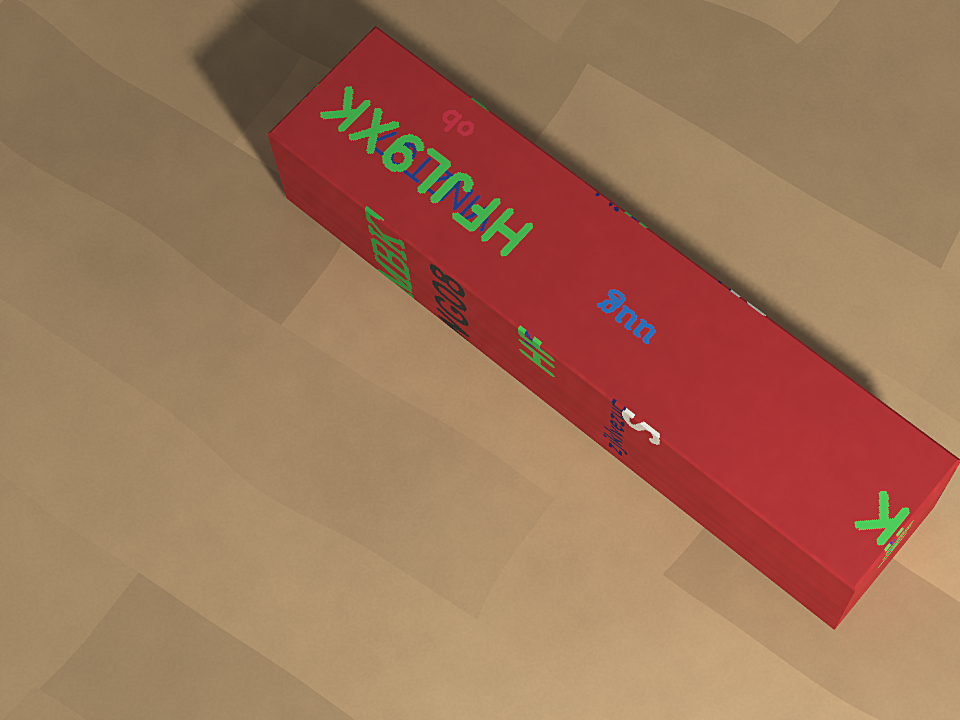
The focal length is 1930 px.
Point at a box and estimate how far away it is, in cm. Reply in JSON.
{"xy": [611, 326], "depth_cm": 46.8}
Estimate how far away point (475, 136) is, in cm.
48.9
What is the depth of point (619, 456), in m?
0.49
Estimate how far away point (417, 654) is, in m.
0.48
